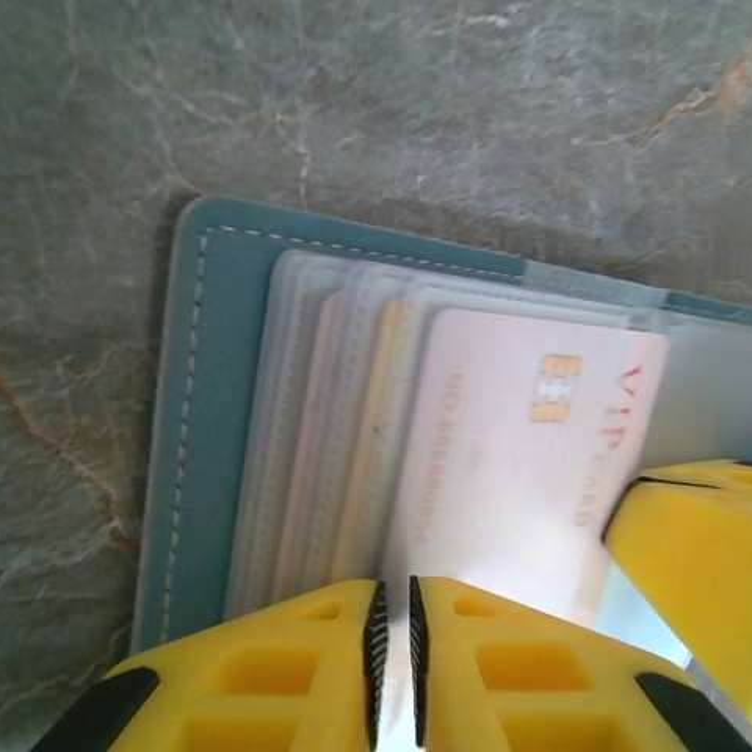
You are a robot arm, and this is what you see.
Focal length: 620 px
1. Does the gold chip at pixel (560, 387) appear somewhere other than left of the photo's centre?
yes
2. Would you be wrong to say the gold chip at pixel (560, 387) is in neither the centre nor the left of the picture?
no
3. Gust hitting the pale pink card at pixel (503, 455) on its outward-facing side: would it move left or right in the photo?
left
